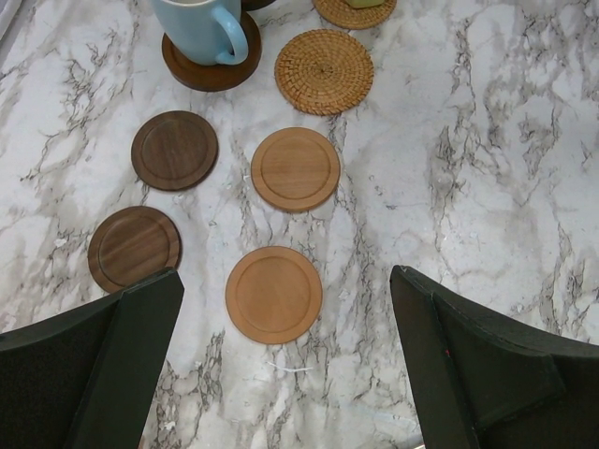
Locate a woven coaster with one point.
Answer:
(325, 71)

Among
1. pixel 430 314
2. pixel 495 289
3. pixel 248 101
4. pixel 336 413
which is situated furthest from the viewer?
pixel 248 101

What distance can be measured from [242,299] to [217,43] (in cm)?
24.1

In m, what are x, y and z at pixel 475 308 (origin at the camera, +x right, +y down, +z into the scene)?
(0.046, 0.021, 0.097)

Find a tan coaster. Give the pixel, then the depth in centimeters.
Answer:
(273,293), 34.1 centimeters

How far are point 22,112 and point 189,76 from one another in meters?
0.19

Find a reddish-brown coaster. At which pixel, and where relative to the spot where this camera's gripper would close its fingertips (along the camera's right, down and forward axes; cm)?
(134, 247), offset (-15.5, -0.1, 20.3)

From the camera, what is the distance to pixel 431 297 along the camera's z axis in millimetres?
106

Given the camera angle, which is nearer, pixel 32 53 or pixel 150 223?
pixel 150 223

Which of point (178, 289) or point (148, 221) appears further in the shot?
point (148, 221)

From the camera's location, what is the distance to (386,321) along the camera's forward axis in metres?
0.34

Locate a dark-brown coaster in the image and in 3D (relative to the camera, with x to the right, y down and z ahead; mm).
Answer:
(175, 151), at (-131, -80, 375)

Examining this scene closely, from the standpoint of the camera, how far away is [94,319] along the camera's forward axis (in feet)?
0.29

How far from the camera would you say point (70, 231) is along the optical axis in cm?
36.2

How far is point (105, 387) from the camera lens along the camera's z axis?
3.62 inches

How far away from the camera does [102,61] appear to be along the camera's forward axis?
1.342 ft

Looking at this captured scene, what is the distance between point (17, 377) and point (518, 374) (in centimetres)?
8.8

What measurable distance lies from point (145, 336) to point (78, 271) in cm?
29.0

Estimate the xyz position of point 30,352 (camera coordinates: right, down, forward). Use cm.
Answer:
(-5.1, 2.3, 6.8)

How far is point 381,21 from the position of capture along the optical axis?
41.7 centimetres

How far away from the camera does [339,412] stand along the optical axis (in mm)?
322
